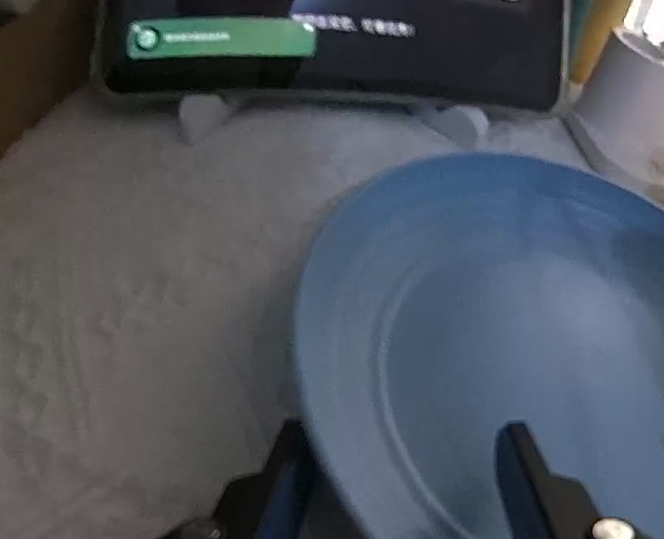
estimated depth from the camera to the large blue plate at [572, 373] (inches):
5.9
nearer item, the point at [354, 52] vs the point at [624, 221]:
point at [624, 221]
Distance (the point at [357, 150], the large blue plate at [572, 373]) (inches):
5.3
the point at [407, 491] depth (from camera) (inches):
4.4
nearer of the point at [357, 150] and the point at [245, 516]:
point at [245, 516]
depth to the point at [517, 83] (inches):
9.9
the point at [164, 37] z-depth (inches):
8.5
